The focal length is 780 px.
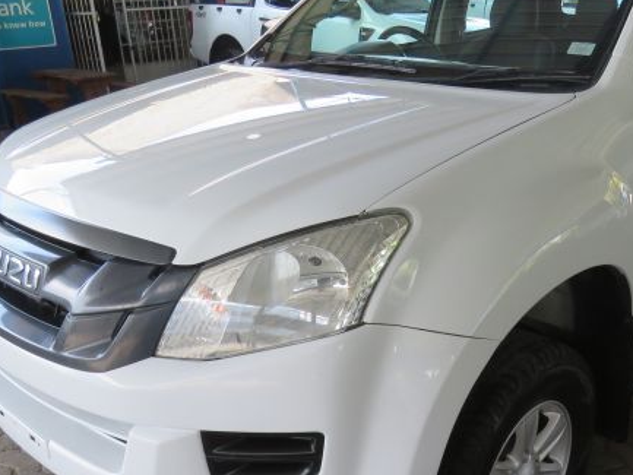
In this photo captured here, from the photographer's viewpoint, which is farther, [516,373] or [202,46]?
[202,46]

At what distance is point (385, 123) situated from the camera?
7.04 ft

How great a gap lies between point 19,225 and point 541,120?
55.3 inches

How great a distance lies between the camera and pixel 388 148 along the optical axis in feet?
6.42

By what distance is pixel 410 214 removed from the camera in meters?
1.73

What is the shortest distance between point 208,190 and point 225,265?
23 centimetres

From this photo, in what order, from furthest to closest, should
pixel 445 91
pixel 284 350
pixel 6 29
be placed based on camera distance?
pixel 6 29 → pixel 445 91 → pixel 284 350

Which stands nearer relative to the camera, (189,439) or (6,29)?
(189,439)

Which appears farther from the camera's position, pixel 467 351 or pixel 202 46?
pixel 202 46

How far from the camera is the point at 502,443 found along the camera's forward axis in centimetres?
194

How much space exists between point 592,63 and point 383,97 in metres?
0.64

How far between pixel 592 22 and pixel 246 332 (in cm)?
156

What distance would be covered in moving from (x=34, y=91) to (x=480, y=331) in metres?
8.66

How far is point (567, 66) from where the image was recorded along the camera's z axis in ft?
7.74

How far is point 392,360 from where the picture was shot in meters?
1.66

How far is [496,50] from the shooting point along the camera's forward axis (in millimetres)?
2605

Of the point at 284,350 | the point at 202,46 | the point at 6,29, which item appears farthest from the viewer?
the point at 202,46

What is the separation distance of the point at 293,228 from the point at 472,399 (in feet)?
2.09

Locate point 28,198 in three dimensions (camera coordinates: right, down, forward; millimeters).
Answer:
(-750, -100, 2183)

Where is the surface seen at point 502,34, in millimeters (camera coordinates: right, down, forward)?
(639, -696, 2654)

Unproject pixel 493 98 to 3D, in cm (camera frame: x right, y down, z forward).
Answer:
(52, -41, 226)

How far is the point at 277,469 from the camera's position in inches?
69.9

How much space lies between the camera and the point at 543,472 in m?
2.23
